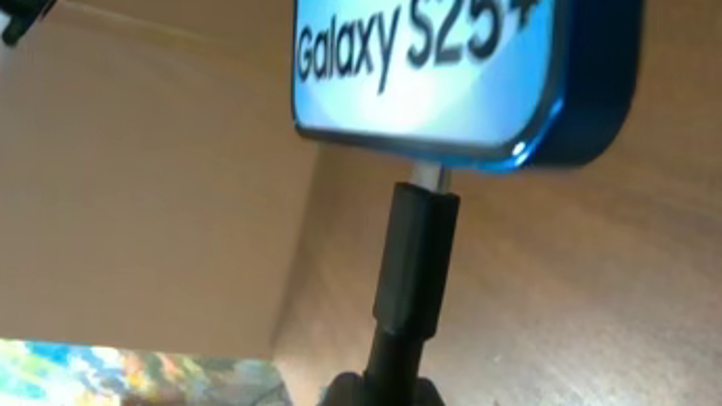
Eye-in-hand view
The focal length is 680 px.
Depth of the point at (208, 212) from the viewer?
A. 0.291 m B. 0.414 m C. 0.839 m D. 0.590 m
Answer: C
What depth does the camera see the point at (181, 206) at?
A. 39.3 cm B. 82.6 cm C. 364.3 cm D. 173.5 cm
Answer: B
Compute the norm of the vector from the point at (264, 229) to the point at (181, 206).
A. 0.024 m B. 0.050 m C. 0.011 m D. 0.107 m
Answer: D
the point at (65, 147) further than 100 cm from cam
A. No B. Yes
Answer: A
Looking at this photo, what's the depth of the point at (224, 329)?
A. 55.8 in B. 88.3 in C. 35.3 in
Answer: C
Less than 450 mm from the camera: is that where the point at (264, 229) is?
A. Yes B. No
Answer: B
